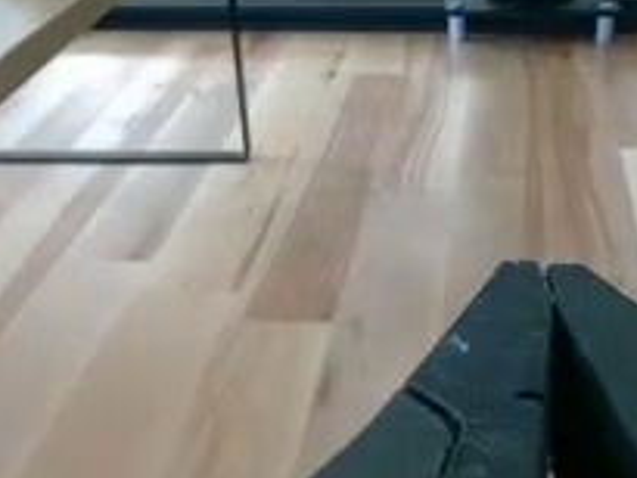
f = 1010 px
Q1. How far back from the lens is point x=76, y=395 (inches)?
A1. roughly 16 in

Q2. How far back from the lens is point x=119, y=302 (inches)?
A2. roughly 18 in

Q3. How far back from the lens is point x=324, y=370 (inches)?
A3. roughly 16 in

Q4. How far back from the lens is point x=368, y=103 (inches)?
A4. roughly 25 in

